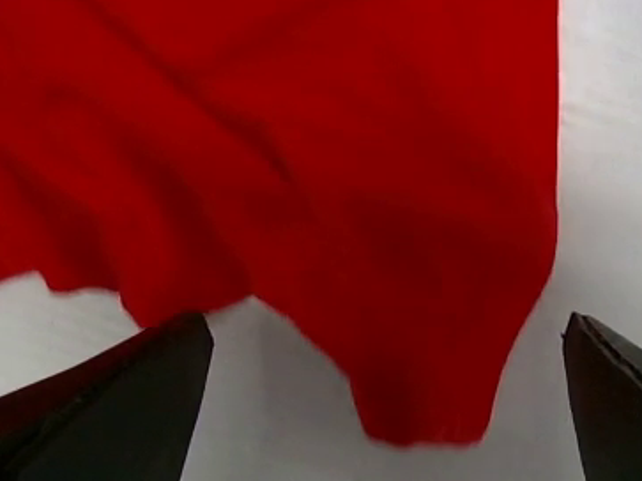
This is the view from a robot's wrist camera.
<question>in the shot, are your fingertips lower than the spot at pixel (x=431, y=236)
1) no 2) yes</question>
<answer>2</answer>
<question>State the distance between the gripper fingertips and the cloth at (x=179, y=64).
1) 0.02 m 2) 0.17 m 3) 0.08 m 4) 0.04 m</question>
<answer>3</answer>
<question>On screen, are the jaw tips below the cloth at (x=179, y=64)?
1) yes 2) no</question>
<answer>1</answer>
